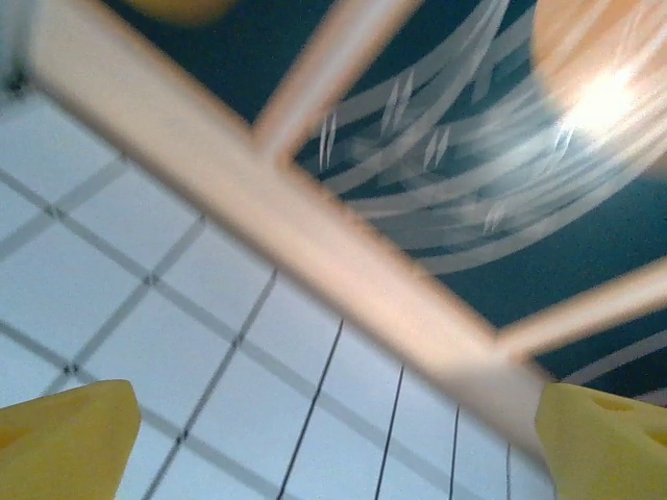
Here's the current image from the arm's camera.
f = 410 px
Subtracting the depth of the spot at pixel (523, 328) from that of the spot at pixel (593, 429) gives -15 inches.
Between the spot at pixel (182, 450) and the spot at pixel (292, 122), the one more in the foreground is the spot at pixel (182, 450).
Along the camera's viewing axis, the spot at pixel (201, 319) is 15 inches out.
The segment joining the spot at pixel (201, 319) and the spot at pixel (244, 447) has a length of 5 inches.
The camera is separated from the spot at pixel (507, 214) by 15 inches.
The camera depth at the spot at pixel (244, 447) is 14 inches.
